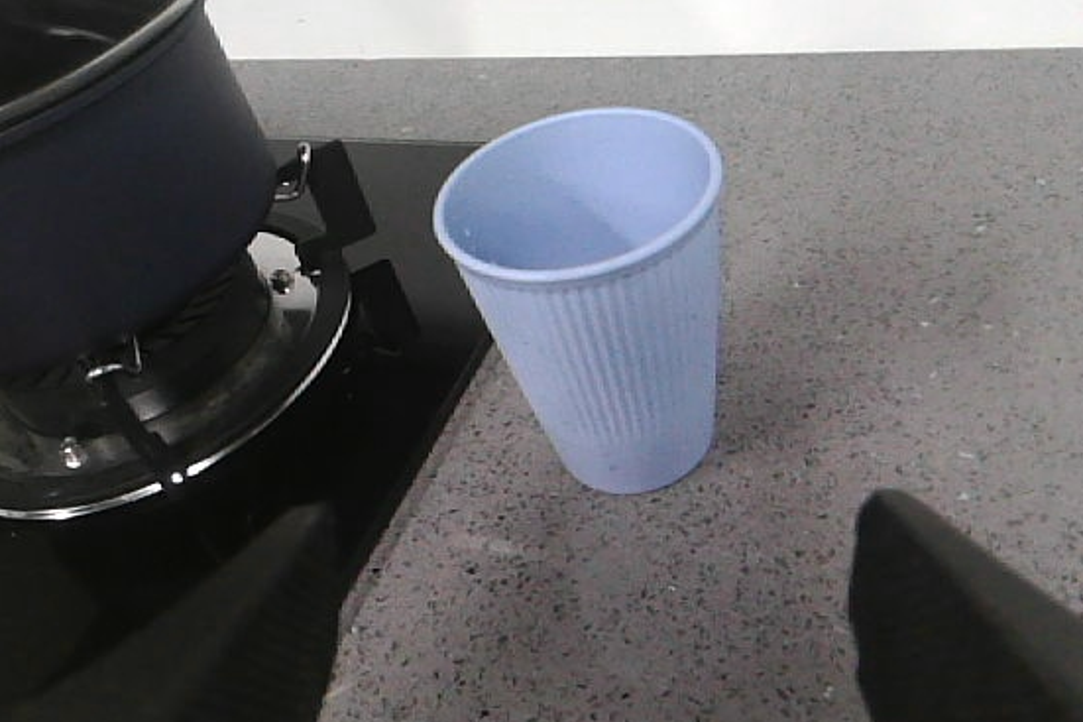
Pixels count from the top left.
| the light blue ribbed cup @ [594, 296] width estimate | 71 mm |
| the light blue ribbed cup @ [594, 296] depth from viewpoint | 245 mm |
| the light blue ribbed cup @ [594, 296] tip-to-tip length | 118 mm |
